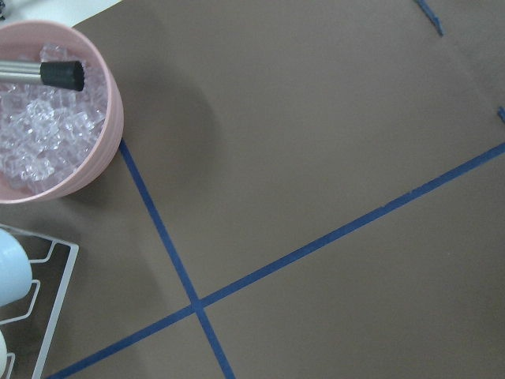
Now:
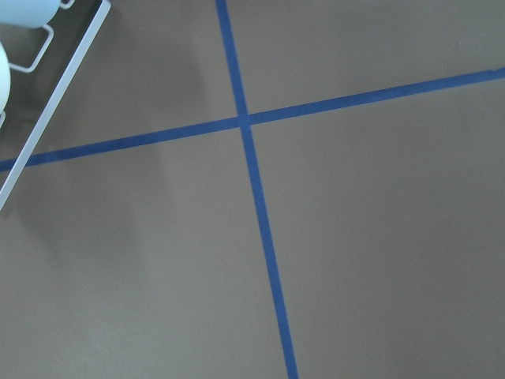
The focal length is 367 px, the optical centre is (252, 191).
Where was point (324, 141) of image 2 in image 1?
[266, 304]
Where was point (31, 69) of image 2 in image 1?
[28, 314]
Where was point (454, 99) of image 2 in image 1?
[359, 239]
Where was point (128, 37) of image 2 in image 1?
[95, 266]
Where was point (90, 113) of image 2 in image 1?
[78, 334]
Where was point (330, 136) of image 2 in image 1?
[269, 298]
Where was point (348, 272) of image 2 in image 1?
out of view
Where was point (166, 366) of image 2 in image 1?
out of view
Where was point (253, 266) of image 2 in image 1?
out of view
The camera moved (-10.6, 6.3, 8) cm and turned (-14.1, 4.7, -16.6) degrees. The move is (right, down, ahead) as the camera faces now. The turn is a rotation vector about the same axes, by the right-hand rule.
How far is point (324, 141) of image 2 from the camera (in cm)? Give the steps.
In image 1: (266, 304)
Lens distortion: small
Without the rotation = (266, 304) rotated by (14.1, -4.7, 16.6) degrees = (217, 207)
Disparity in x = 217 − 324 = -107 px
Pixels from centre = 217 − 252 = -35 px
Depth = (focal length × move right − pixels from centre × move ahead) / disparity = (367 × (-10.6) − (-35) × 8) / (-107) = (-3890.2 − (-280)) / (-107) = -3610.2 / (-107) = 33.7 cm
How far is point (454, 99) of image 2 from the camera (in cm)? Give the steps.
In image 1: (359, 239)
Lens distortion: small
Without the rotation = (359, 239) rotated by (14.1, -4.7, 16.6) degrees = (322, 173)
Disparity in x = 322 − 454 = -132 px
Pixels from centre = 322 − 252 = 70 px
Depth = (focal length × move right − pixels from centre × move ahead) / disparity = (367 × (-10.6) − 70 × 8) / (-132) = (-3890.2 − 560) / (-132) = -4450.2 / (-132) = 33.7 cm
